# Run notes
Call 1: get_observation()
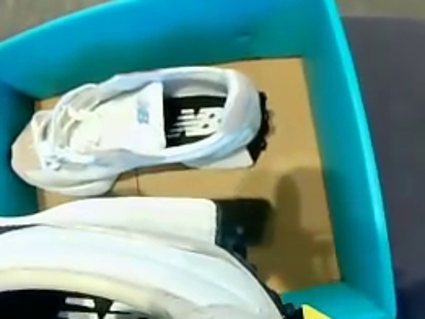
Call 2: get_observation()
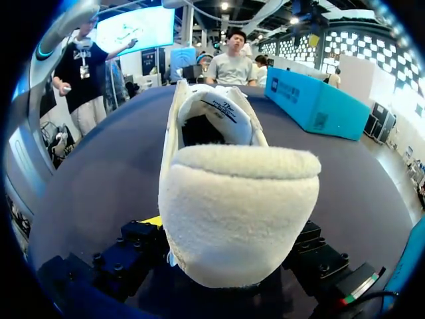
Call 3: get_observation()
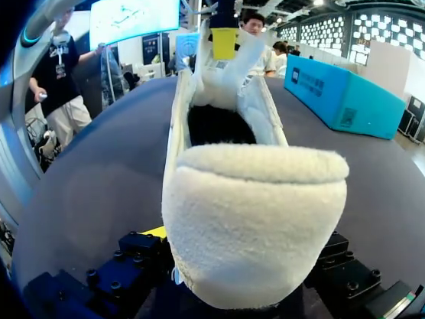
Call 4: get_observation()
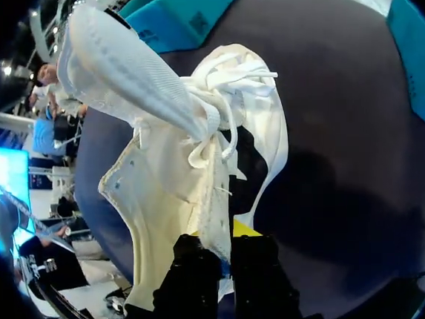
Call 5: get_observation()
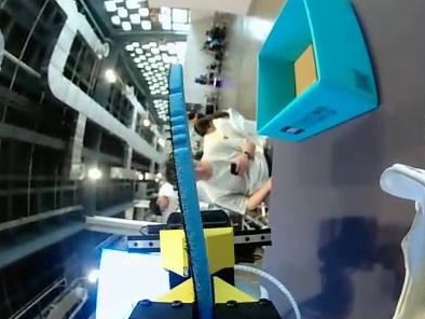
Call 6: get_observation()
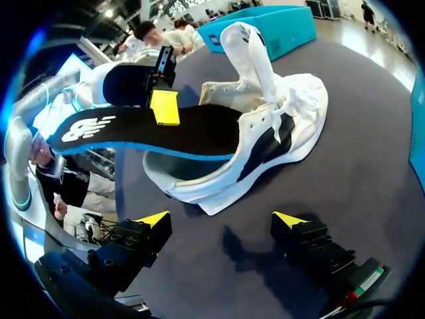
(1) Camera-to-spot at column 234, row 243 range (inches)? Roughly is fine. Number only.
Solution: 7
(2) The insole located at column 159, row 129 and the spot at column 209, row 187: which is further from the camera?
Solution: spot at column 209, row 187
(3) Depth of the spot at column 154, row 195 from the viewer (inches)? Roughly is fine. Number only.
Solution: 11
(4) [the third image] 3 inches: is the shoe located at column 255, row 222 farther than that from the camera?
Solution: No.
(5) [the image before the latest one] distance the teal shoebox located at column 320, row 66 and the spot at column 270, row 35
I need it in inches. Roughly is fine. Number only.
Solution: 14
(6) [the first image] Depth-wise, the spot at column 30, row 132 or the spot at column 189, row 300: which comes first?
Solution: spot at column 189, row 300
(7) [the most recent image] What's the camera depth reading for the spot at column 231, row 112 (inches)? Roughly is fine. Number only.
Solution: 6
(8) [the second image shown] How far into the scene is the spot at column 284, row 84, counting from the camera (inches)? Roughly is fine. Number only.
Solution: 15
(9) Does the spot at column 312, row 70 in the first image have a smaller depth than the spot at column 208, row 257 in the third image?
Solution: No.
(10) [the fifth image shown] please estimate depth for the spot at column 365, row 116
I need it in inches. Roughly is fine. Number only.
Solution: 15
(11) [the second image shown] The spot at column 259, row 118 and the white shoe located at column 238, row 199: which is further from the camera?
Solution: spot at column 259, row 118
